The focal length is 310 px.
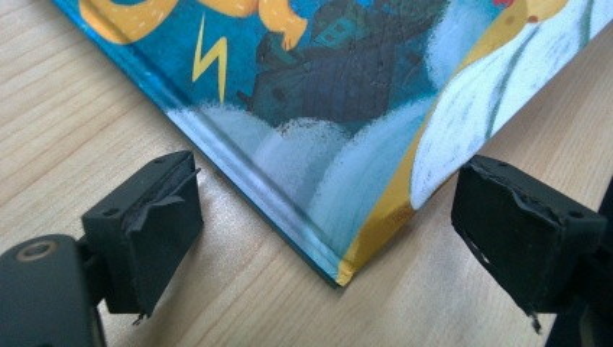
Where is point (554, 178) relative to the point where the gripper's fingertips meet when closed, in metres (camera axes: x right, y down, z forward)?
(0.091, 0.000, 0.015)

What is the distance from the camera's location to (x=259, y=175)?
0.314 feet

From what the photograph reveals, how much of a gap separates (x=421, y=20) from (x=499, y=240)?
0.07 metres

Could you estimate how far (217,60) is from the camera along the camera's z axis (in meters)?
0.11

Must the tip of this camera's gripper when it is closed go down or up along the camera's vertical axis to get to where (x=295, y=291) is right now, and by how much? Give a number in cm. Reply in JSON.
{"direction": "down", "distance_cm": 3.4}

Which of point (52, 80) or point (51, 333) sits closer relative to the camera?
point (51, 333)

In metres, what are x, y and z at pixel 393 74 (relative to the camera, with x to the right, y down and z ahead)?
(0.025, -0.029, 0.090)

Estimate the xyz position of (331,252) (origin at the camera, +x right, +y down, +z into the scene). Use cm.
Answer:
(0.8, 2.5, 9.9)

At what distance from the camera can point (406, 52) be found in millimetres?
89

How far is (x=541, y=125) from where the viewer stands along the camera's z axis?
0.14 metres

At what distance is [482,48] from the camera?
0.308 feet

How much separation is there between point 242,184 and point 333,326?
5.1cm

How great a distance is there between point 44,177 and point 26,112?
2.6cm

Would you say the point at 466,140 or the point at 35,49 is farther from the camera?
the point at 35,49

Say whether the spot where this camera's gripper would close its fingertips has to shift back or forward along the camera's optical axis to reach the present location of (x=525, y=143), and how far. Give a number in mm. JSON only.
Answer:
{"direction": "forward", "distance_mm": 21}

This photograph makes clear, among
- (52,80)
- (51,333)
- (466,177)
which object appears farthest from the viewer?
(52,80)

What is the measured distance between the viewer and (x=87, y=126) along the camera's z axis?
10.6 centimetres

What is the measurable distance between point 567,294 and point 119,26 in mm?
155

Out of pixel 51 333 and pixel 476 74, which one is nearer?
pixel 51 333

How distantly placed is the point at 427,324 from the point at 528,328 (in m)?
0.04

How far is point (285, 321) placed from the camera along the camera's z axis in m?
0.09

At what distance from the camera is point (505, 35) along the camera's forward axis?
0.09 meters

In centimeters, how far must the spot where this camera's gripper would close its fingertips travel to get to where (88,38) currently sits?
10.7

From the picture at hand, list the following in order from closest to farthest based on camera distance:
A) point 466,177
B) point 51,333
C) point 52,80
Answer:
point 51,333 → point 466,177 → point 52,80

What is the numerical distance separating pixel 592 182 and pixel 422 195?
3.52 inches

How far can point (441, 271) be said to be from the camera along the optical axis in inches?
4.17

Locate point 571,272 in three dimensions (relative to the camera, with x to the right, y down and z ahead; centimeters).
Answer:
(5.4, 2.0, 6.4)
